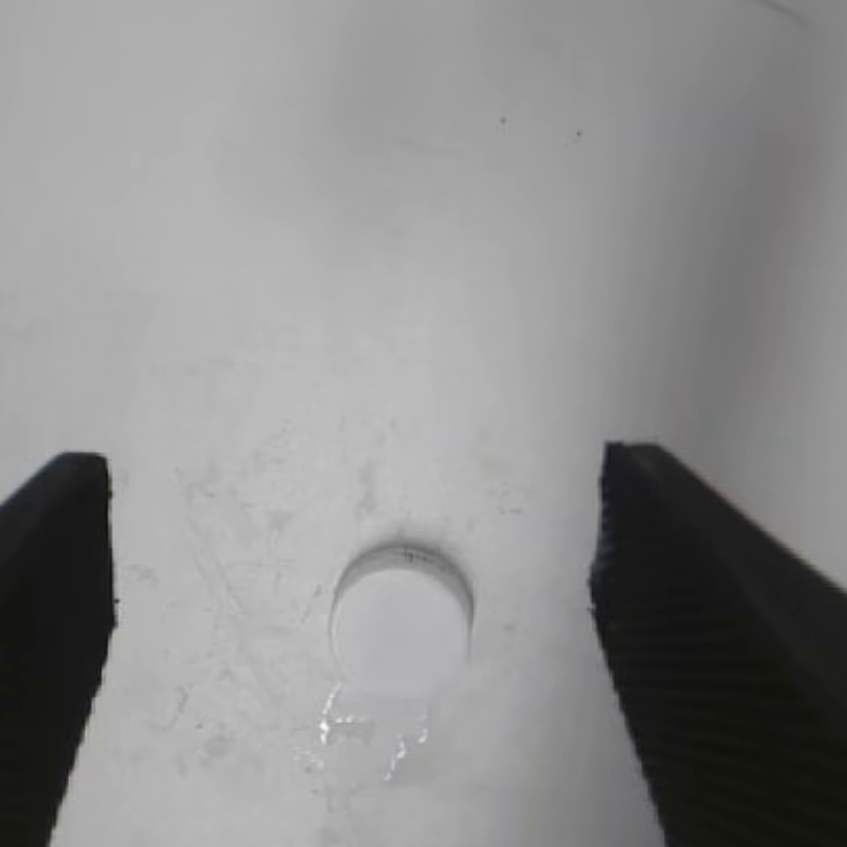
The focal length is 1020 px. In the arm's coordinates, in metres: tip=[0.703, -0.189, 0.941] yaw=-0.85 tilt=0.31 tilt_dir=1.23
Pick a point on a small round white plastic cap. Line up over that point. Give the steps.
Small round white plastic cap: pixel (401, 621)
Going straight down, the gripper lands at: (434, 314)
Gap right in the image ≈ -0.008 m
Gap up in the image ≈ -0.085 m
Image right, in the arm's axes = (cos(yaw), sin(yaw)) = (cos(-0.85), sin(-0.85)) = (0.660, -0.751)
Image up, in the arm's axes = (-sin(yaw), cos(yaw)) = (0.751, 0.660)
Move = gap right × image right + gap up × image up = -0.008 × (0.660, -0.751) + (-0.085) × (0.751, 0.660) = (-0.069, -0.050) m
Goal = tip + move = (0.703, -0.189) + (-0.069, -0.050) = (0.634, -0.239) m
Distance to move = √((-0.069)² + (-0.050)²) = 0.085 m
Lined up already (within 0.02 m)? 0.085 ≥ 0.02, so no
